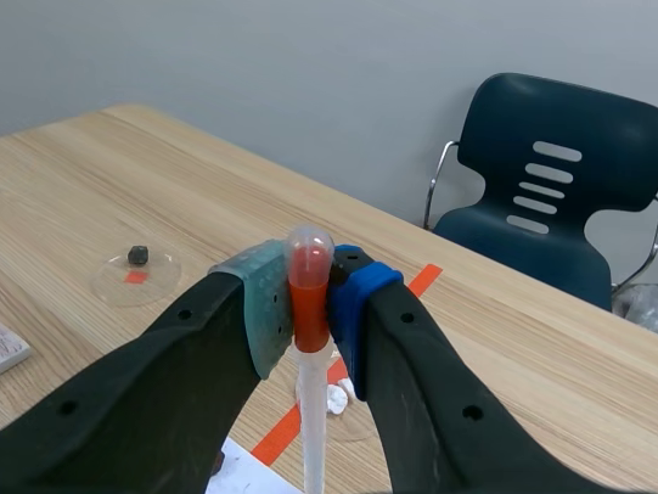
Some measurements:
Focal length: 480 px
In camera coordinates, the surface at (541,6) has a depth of 1000 mm.
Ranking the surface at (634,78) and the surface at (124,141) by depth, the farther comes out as the surface at (634,78).
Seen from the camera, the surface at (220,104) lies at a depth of 1159 mm.
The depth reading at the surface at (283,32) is 1048 mm.
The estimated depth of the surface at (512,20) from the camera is 1021 mm.
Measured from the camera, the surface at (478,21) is 1025 mm away.
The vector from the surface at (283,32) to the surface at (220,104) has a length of 233 mm.
